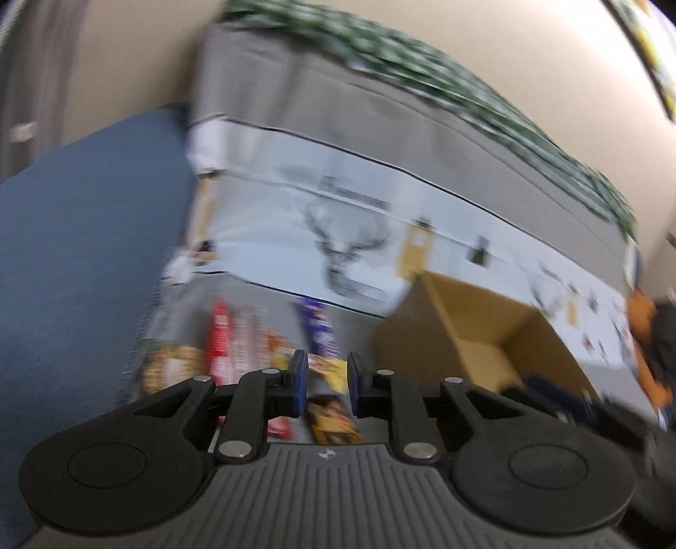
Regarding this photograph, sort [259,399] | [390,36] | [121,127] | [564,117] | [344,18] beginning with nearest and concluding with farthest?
[259,399] < [121,127] < [344,18] < [390,36] < [564,117]

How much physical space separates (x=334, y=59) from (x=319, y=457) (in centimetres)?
58.5

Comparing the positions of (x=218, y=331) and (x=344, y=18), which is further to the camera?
(x=344, y=18)

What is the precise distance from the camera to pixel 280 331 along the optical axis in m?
0.393

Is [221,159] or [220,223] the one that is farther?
[220,223]

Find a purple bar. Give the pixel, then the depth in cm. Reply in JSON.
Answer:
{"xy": [317, 328], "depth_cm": 39.5}

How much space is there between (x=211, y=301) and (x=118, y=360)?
7.47 inches

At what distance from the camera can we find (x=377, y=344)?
432 mm

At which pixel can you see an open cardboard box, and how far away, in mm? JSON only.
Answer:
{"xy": [486, 337], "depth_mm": 494}

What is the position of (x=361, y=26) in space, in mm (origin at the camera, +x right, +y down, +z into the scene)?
(58, -475, 438)

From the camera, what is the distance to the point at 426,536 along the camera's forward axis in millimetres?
37

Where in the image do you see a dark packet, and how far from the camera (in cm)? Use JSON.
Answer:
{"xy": [332, 422], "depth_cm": 30.0}

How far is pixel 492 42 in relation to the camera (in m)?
0.571

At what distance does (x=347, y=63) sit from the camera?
1.509ft

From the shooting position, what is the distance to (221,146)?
1.379 feet

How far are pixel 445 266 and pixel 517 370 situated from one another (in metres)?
0.266

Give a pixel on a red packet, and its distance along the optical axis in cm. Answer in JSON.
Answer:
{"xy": [222, 337], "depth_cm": 28.7}

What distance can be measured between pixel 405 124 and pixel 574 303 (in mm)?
756

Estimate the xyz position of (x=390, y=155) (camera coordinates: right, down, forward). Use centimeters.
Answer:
(11.2, -23.8, 54.7)

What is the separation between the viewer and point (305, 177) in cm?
53.1

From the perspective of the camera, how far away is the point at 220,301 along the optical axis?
320 millimetres

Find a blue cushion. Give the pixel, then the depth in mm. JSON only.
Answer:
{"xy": [84, 236], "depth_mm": 168}

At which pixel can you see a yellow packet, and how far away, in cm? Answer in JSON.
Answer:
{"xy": [328, 368], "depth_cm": 32.3}
